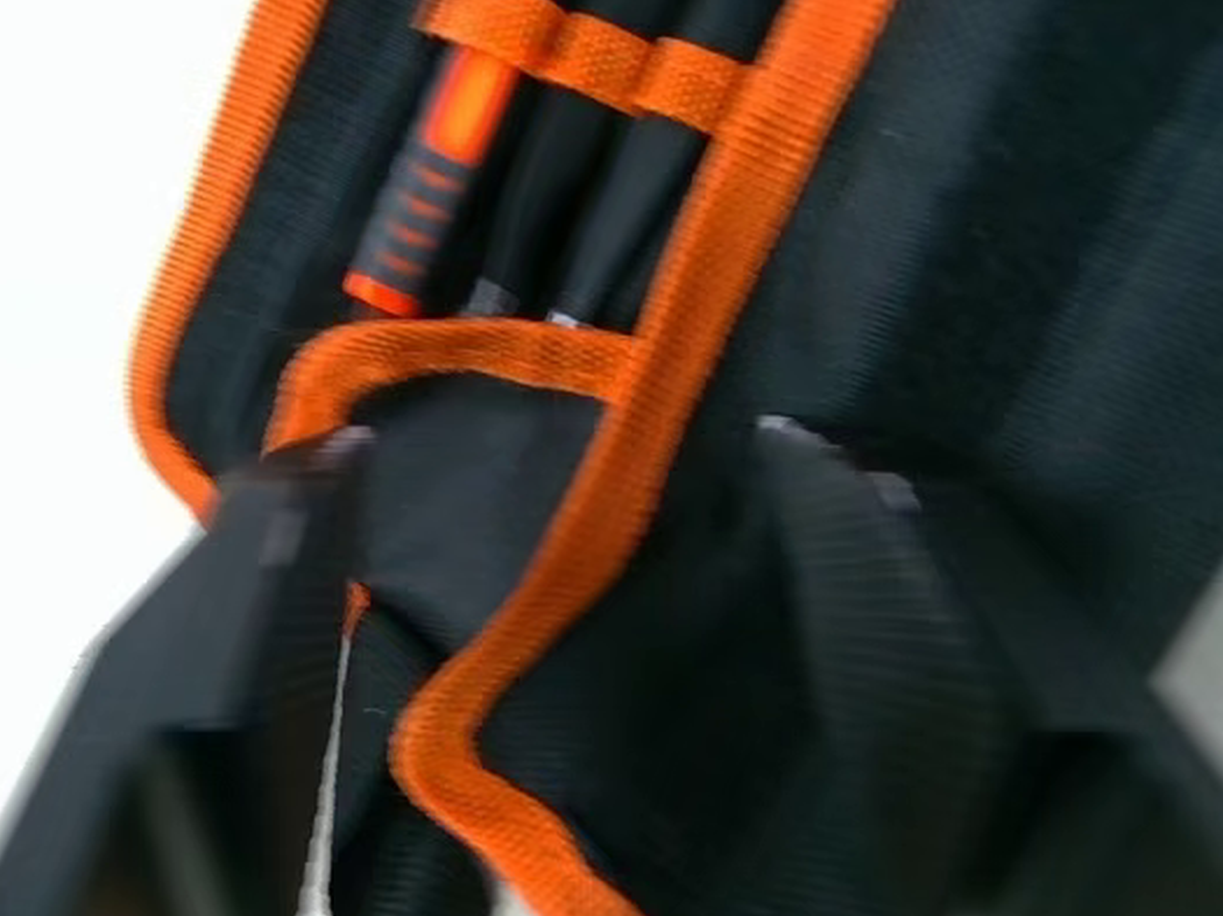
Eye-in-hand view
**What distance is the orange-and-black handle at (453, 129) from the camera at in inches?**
5 inches.

